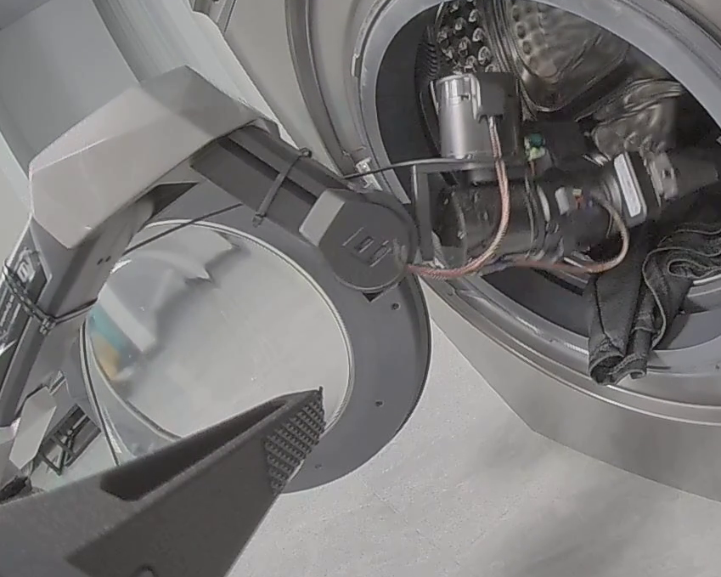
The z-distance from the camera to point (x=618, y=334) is 0.30 metres.
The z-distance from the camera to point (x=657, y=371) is 0.29 metres.
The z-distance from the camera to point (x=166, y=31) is 2.23 metres.
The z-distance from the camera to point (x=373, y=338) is 0.47 metres.
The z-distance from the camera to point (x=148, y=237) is 0.44 metres.
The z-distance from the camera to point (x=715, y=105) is 0.12 metres.
